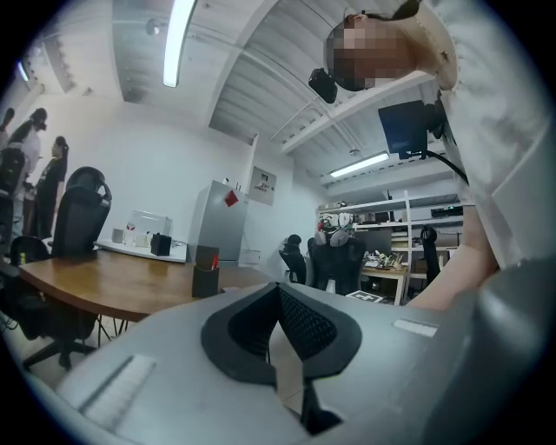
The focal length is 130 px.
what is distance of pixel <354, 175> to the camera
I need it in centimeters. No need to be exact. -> Roughly 324 centimeters from the viewpoint.
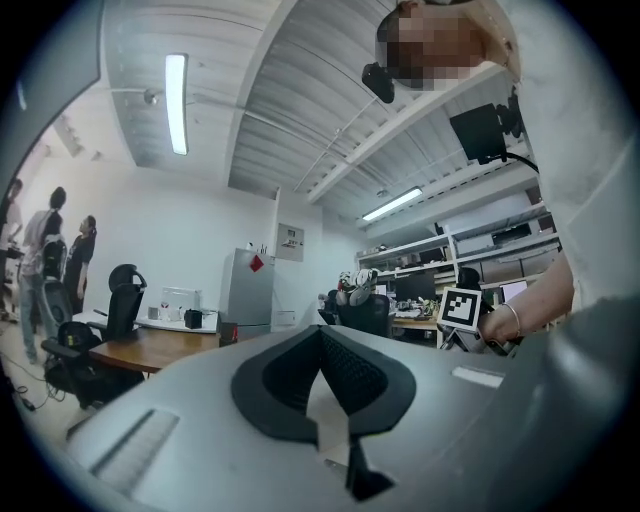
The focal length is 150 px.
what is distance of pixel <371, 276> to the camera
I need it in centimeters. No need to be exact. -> Roughly 119 centimeters from the viewpoint.
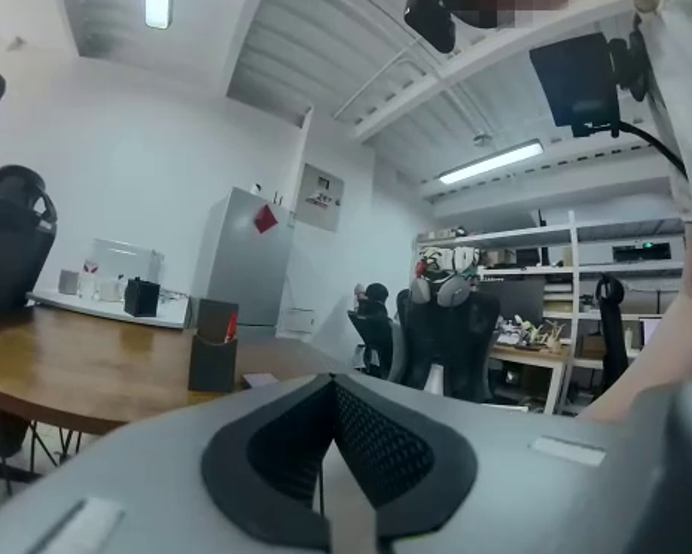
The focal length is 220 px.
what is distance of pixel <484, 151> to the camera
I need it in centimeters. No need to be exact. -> Roughly 245 centimeters from the viewpoint.
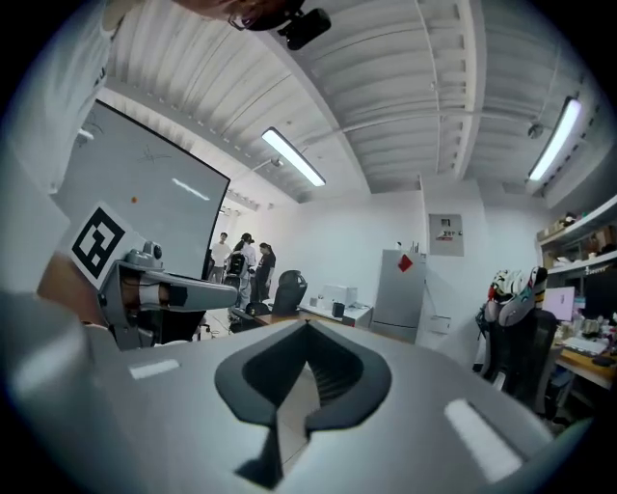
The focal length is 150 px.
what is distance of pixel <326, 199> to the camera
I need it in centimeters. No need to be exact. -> Roughly 305 centimeters from the viewpoint.
